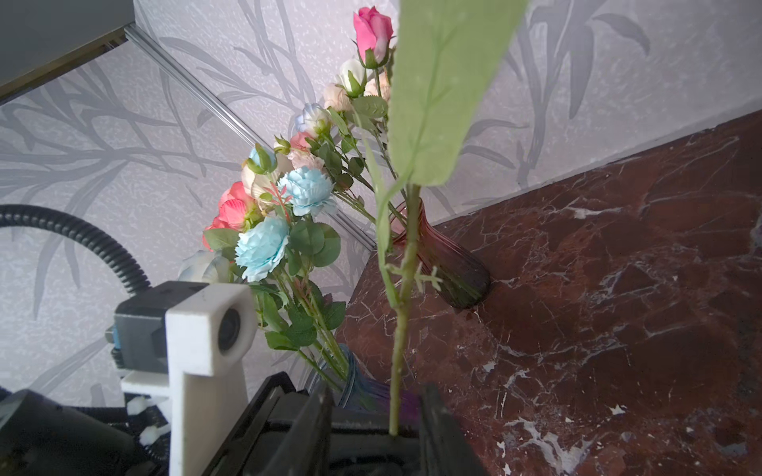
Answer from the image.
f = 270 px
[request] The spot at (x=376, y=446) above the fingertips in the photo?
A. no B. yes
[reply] A. no
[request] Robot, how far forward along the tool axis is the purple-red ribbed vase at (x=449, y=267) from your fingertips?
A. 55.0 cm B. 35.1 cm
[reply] B. 35.1 cm
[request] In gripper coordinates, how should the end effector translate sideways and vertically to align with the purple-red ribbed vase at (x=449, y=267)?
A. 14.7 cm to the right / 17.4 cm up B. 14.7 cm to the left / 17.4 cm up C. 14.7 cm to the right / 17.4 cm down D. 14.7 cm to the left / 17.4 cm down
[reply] C. 14.7 cm to the right / 17.4 cm down
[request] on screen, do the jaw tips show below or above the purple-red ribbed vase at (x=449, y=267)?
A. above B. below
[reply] B. below
